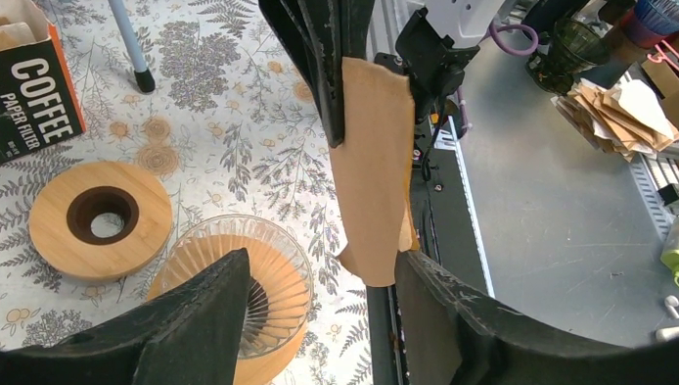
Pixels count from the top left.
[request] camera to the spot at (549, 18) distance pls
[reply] 762 mm
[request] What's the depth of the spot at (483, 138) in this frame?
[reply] 639 mm
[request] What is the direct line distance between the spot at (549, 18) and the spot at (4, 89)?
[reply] 807 mm
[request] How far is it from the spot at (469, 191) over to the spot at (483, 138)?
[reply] 111 mm
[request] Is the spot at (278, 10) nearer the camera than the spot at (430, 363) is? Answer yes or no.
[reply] No
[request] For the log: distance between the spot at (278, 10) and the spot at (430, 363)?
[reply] 155 mm
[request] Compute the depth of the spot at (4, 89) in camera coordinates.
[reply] 343 mm
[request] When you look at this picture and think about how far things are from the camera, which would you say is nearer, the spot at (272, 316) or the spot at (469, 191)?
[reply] The spot at (272, 316)
